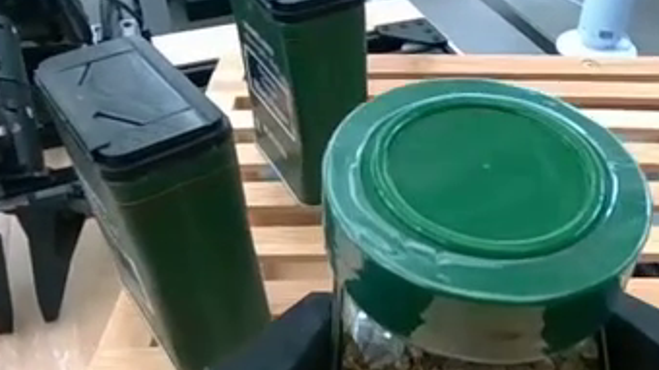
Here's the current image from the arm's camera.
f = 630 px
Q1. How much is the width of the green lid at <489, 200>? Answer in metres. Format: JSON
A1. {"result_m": 0.041}

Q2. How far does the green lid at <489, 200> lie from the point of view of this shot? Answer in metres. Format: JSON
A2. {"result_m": 0.082}

